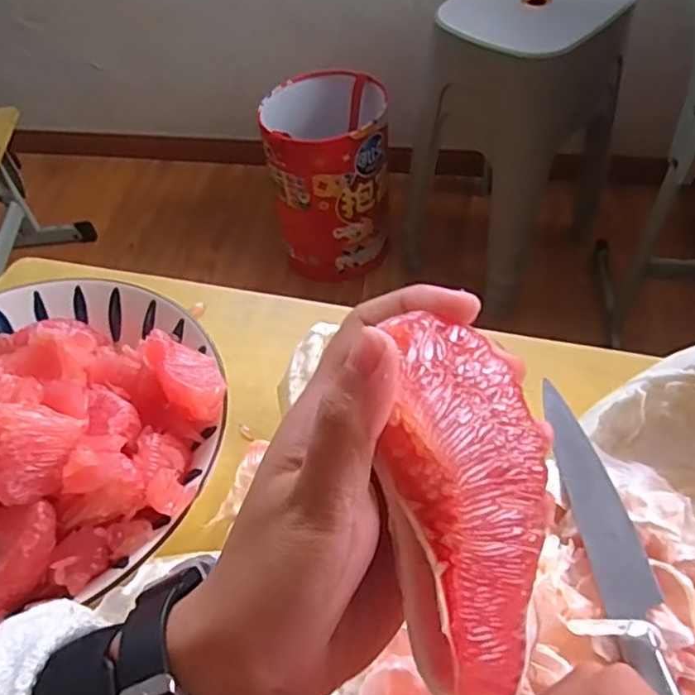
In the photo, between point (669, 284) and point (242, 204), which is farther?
point (242, 204)

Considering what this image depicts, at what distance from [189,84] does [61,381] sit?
1.53 meters

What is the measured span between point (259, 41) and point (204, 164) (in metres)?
0.37

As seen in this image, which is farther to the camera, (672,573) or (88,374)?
(88,374)

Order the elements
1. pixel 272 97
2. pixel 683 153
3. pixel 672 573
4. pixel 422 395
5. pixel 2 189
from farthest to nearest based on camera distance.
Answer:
pixel 2 189 → pixel 272 97 → pixel 683 153 → pixel 672 573 → pixel 422 395

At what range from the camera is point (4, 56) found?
160.1 centimetres

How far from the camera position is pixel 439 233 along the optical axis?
5.285 ft

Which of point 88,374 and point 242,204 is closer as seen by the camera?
point 88,374

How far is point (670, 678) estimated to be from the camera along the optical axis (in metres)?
0.25

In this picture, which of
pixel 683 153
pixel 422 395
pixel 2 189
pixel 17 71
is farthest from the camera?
pixel 17 71

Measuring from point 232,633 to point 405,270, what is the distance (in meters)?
1.33

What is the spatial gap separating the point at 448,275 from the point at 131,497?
1.21m

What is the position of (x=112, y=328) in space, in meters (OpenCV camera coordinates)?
(-0.140, -0.011, 0.377)

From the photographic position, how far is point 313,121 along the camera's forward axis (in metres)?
1.37

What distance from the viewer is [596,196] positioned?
4.523ft

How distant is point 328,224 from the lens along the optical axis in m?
1.34

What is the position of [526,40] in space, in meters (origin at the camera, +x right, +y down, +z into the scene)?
(0.289, -0.495, 1.040)

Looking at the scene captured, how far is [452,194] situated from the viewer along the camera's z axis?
1612mm

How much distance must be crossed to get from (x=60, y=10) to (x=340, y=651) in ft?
5.71

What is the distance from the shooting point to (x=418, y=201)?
1.32 m

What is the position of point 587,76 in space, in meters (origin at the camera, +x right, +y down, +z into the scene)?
(0.404, -0.456, 1.084)

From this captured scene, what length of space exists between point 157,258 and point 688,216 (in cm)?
123.6

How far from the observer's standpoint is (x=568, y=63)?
3.452ft
